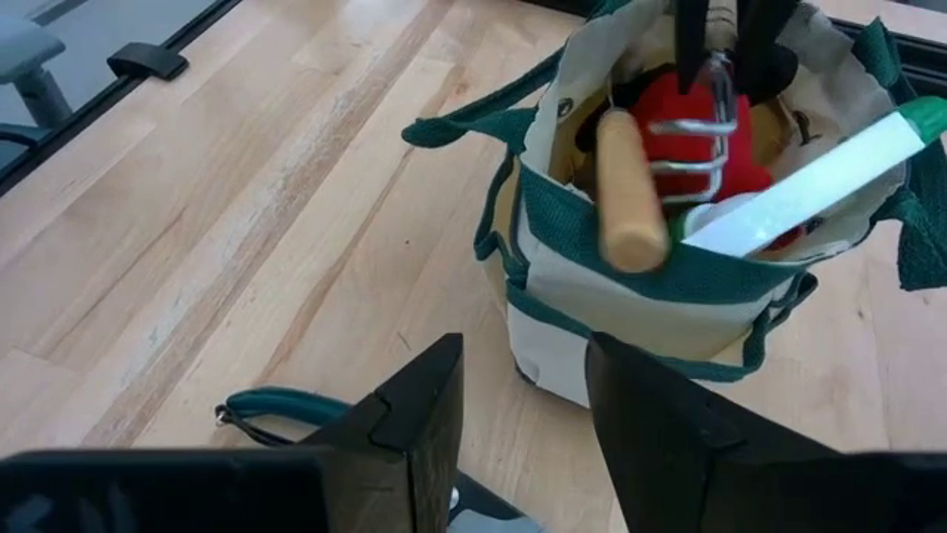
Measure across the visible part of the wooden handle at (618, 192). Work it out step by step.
Physical size ≈ 1.7 cm
Endpoints: (598, 196), (653, 186)
Size in pixels = √((653 − 598)² + (196 − 186)²) = 56 px
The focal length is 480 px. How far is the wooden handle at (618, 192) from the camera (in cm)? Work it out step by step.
Distance = focal length × physical size ÷ size in pixels = 480 × 1.7 ÷ 56 = 14.6 cm
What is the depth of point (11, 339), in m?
0.260
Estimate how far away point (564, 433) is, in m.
0.251
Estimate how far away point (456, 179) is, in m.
0.344
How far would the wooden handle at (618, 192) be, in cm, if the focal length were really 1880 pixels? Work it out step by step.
Distance = focal length × physical size ÷ size in pixels = 1880 × 1.7 ÷ 56 = 57.1 cm
